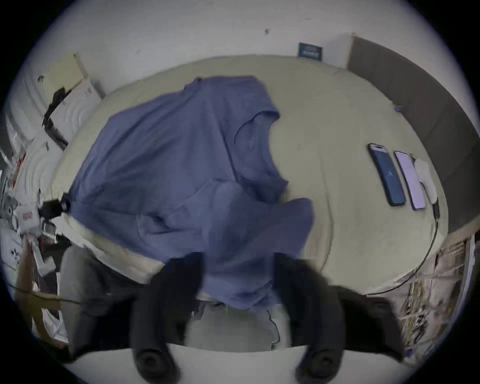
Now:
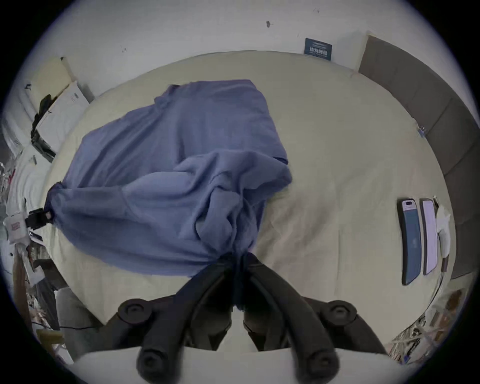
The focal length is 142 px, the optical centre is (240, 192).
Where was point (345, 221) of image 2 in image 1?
[322, 145]
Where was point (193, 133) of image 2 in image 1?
[220, 101]
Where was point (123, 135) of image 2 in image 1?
[161, 105]
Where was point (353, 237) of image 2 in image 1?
[330, 154]
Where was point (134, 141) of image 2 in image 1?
[174, 107]
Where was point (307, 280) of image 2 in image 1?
[301, 173]
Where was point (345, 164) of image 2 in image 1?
[320, 118]
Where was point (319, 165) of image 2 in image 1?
[302, 118]
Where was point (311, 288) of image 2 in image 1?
[305, 179]
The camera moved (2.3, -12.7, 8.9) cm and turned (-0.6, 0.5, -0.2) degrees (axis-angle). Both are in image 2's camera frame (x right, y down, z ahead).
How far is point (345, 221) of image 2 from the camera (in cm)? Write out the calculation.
Same point in image 1: (322, 145)
Lens distortion: too large to triangulate
Depth by eye ≈ 14.2 cm
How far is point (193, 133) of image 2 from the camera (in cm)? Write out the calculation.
Same point in image 1: (220, 101)
Lens distortion: too large to triangulate
Depth by eye ≈ 19.8 cm
